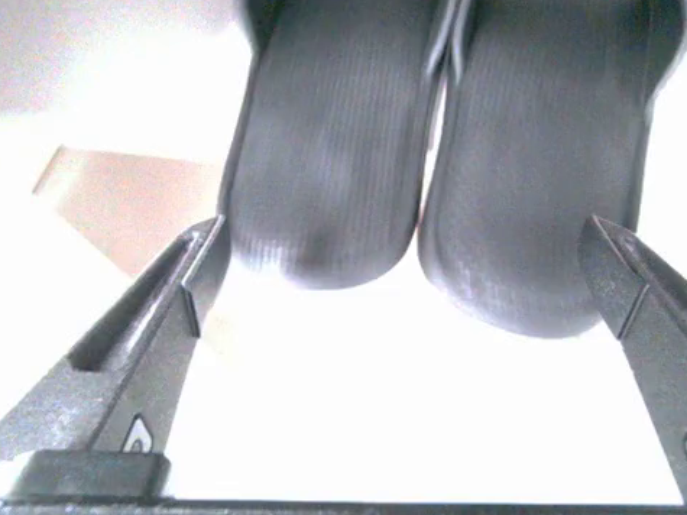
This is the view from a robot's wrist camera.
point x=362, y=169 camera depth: 182 millimeters
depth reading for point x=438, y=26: 197 millimeters
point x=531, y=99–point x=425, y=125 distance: 43 millimeters
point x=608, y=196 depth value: 170 millimeters
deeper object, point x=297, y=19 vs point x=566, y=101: Point x=297, y=19
